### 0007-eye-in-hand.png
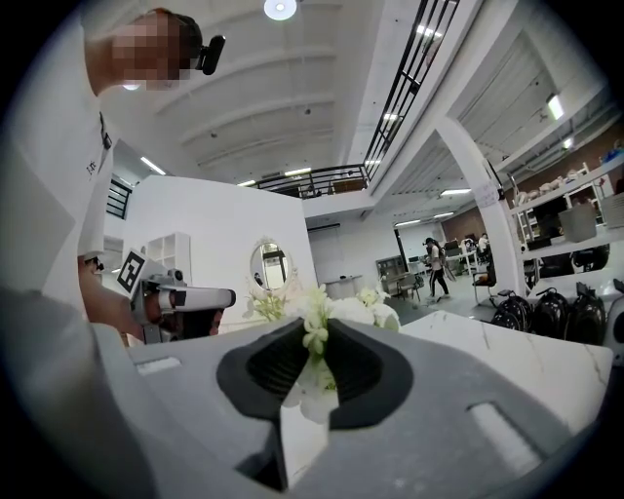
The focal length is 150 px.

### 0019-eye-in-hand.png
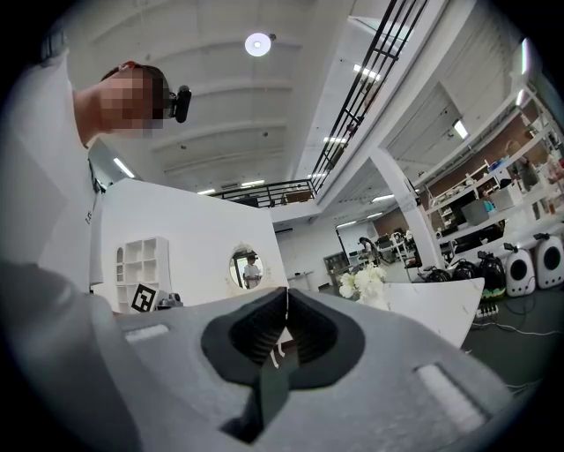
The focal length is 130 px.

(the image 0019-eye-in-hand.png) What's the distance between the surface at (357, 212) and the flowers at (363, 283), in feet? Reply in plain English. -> roughly 20.8 feet
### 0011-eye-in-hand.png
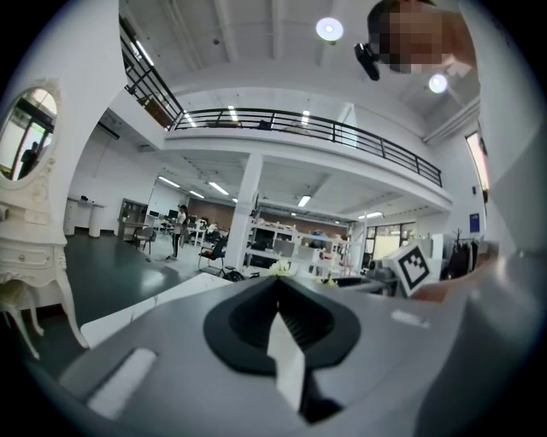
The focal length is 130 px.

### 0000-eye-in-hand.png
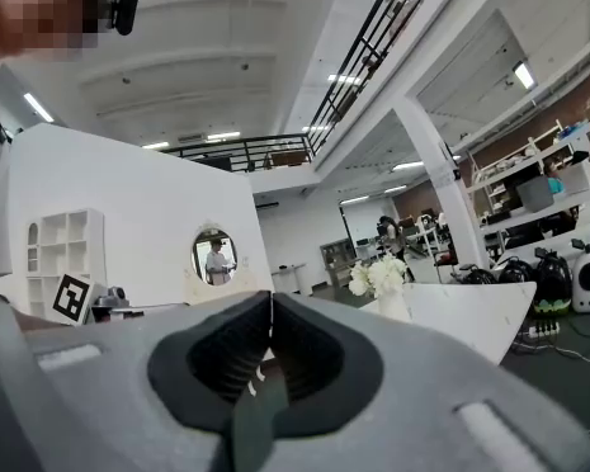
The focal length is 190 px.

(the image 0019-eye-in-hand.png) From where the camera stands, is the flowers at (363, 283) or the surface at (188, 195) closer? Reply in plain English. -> the flowers at (363, 283)
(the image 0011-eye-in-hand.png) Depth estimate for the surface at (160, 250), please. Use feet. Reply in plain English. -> About 11.0 feet.
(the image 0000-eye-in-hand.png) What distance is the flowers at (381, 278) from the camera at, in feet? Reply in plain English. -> The camera is 1.6 feet from the flowers at (381, 278).
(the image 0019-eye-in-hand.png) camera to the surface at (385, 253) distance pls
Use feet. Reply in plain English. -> I'd say 18.1 feet.
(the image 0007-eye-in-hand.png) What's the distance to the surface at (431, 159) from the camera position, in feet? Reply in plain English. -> Looks like 6.9 feet.
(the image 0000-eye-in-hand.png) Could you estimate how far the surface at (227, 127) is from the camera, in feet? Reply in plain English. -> About 20.4 feet.
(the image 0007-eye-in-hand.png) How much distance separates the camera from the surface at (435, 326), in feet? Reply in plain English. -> The camera is 1.6 feet from the surface at (435, 326).
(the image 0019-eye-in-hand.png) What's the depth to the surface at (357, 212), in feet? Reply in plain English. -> The surface at (357, 212) sits about 19.0 feet away.
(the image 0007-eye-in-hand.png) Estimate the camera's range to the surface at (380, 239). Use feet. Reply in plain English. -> Roughly 15.3 feet.
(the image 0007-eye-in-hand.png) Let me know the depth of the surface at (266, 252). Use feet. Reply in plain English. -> Roughly 5.9 feet.
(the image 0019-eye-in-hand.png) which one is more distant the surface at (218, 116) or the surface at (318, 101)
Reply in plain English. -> The surface at (218, 116) is the farther one.
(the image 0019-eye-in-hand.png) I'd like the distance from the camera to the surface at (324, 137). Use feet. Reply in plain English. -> I'd say 18.6 feet.
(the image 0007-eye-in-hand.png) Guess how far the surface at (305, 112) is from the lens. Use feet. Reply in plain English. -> 12.0 feet.
